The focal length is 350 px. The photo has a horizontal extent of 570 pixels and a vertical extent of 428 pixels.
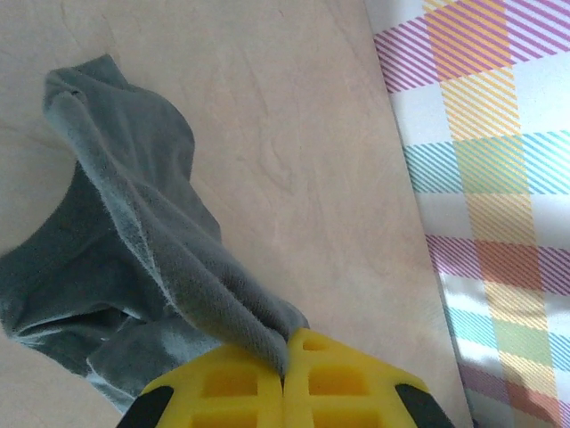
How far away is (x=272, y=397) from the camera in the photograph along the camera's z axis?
0.061 meters

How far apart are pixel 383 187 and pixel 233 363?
1.637 feet

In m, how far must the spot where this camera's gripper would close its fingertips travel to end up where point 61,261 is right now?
0.243

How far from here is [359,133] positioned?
49.4 centimetres

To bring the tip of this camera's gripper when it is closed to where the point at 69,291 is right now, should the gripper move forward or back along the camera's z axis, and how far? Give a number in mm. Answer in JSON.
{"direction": "forward", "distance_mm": 169}

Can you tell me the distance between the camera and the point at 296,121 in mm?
420

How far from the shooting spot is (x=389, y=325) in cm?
57.3

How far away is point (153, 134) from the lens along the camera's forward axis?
0.997 feet

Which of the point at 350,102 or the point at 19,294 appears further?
the point at 350,102

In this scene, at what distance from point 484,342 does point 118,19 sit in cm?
78.8

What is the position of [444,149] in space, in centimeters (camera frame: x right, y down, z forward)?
(24.8, -9.9, 52.4)

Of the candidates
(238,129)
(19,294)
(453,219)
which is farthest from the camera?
(453,219)

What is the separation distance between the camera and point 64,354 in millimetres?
273

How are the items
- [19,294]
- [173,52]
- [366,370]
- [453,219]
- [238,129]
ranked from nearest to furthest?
1. [366,370]
2. [19,294]
3. [173,52]
4. [238,129]
5. [453,219]

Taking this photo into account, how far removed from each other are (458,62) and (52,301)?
20.25 inches

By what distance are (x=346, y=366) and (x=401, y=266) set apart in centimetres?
54.8

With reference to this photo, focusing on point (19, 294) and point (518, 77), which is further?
point (518, 77)

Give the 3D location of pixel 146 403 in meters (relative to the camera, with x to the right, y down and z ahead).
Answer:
(-0.023, 0.033, 0.060)

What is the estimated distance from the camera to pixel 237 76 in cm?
36.6

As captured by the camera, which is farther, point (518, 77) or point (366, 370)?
point (518, 77)

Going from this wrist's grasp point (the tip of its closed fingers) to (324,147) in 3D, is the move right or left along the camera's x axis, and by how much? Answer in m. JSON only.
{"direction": "right", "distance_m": 0.057}

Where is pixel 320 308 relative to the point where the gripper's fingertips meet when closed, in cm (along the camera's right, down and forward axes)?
(5.3, 9.0, 37.5)

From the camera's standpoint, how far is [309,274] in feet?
1.480

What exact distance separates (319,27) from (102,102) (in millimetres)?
286

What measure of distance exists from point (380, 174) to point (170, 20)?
350mm

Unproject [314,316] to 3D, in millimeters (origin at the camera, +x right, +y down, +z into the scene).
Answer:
(46, 133, 462)

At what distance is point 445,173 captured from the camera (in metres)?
0.543
